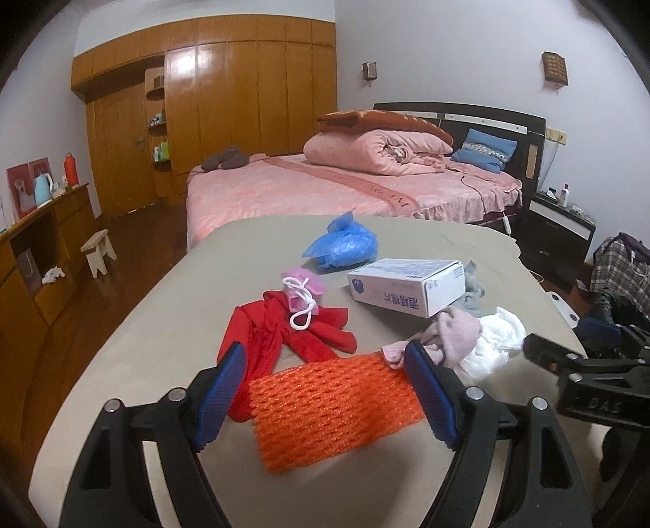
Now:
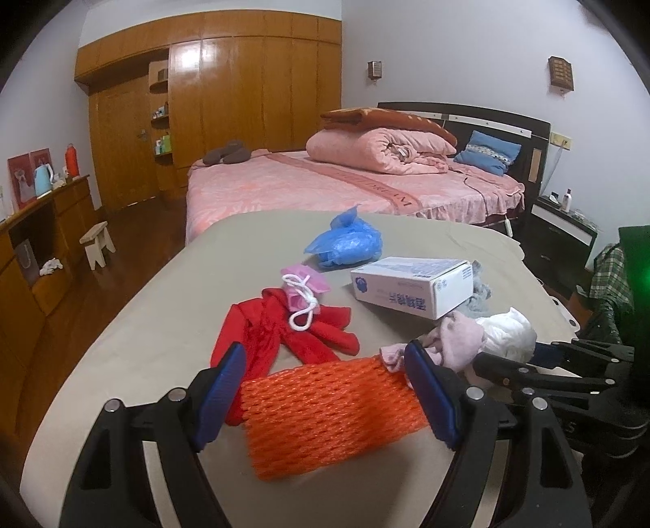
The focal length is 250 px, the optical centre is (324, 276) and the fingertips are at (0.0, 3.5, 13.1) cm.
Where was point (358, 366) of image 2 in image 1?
[358, 362]
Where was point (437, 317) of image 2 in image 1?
[429, 315]
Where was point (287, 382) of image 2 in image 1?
[292, 380]
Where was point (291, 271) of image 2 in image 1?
[291, 275]
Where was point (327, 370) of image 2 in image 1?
[329, 367]
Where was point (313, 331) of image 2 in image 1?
[312, 331]
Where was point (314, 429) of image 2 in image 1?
[319, 423]
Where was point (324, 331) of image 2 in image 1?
[323, 330]
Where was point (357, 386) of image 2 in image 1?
[358, 381]
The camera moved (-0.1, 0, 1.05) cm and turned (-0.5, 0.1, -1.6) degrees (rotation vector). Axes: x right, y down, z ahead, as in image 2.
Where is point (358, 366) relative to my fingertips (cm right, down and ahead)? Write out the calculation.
In image 1: (358, 362)
Lens distortion: small
Corrected for the turn = (358, 362) rotated by (0.5, -0.1, 1.6) degrees = (355, 360)
Shift in y = 360 - 366 = -6 px, too small to triangulate
Depth: about 15.7 cm
Right of the camera: about 2.3 cm
Down from the camera: about 5.9 cm
Offset = (right, down, depth) - fingertips = (2.3, 5.9, 15.7) - (0.0, 3.5, 13.1) = (2.3, 2.4, 2.6) cm
Between the fingers? no
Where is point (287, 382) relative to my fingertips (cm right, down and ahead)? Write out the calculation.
In image 1: (292, 380)
Lens distortion: small
Corrected for the turn = (292, 380) rotated by (0.5, -0.1, 1.6) degrees = (289, 377)
Shift in y = 377 - 382 = -5 px, too small to triangulate
Depth: about 14.4 cm
Right of the camera: about -2.3 cm
Down from the camera: about 6.6 cm
Offset = (right, down, depth) - fingertips = (-2.3, 6.6, 14.4) - (0.0, 3.5, 13.1) = (-2.3, 3.1, 1.3) cm
Between the fingers? no
